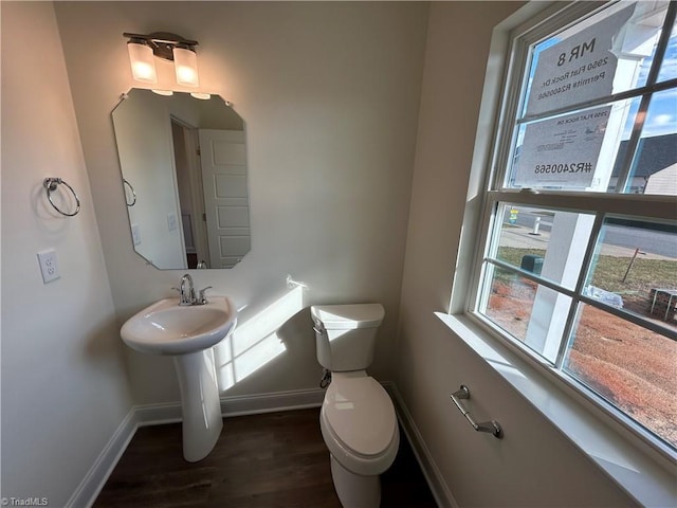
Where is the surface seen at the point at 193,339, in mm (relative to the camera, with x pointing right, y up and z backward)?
(-644, -377, -1209)

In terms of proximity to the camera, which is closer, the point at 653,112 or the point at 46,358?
the point at 653,112

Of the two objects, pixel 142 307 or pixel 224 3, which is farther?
pixel 142 307

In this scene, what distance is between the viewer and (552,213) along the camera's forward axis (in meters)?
0.87

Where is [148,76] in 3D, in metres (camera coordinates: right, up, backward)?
(-0.87, 0.82, -1.26)

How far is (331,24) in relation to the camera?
135 centimetres

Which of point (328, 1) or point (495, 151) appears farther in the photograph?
point (328, 1)

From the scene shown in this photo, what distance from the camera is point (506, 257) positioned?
1083mm

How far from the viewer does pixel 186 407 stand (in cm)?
149

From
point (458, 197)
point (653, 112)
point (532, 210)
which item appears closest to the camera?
point (653, 112)

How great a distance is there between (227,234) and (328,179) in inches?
25.2

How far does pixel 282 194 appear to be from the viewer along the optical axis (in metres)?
1.51

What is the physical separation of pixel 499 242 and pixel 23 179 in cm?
186

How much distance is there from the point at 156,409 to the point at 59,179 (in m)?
1.40

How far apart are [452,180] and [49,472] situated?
2.07m

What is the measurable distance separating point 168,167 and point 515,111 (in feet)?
5.29

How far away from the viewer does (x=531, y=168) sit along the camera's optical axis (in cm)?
97

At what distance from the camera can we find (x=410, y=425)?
163cm

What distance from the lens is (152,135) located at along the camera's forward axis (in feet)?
4.58

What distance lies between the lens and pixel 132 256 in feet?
4.81

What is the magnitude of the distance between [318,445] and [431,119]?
1.91 m

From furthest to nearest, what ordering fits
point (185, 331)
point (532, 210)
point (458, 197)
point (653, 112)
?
point (185, 331)
point (458, 197)
point (532, 210)
point (653, 112)

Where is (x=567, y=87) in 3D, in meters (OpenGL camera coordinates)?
(0.71, 0.52, -0.85)
